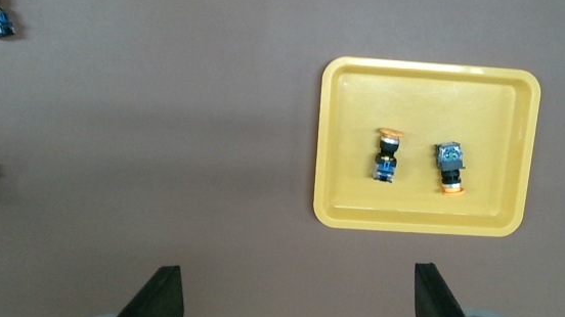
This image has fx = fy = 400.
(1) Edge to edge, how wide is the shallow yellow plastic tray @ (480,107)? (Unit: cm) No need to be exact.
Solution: About 33 cm across.
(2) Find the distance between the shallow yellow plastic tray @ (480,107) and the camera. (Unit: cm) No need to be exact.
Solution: 62 cm or so.
